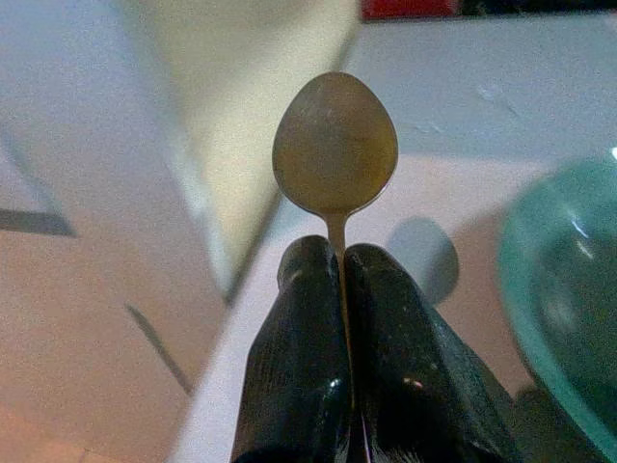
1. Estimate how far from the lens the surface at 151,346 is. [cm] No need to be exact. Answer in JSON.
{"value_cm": 31}
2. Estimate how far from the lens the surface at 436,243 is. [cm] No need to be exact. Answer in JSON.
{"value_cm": 21}
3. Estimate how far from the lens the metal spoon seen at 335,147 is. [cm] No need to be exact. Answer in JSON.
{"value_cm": 13}
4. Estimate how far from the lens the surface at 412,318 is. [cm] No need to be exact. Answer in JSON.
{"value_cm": 6}
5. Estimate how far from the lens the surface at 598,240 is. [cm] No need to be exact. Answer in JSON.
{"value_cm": 18}
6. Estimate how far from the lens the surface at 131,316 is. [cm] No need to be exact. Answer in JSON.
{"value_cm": 28}
